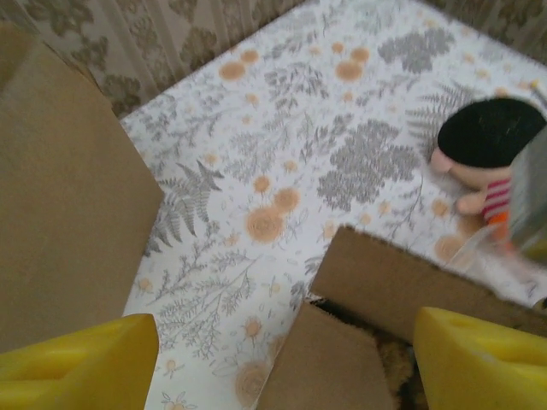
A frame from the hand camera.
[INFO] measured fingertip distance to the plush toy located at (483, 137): 35.5cm
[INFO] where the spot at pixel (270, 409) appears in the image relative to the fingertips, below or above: below
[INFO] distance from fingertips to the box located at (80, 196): 23.5cm
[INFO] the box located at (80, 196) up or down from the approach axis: down
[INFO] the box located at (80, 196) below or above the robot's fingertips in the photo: above
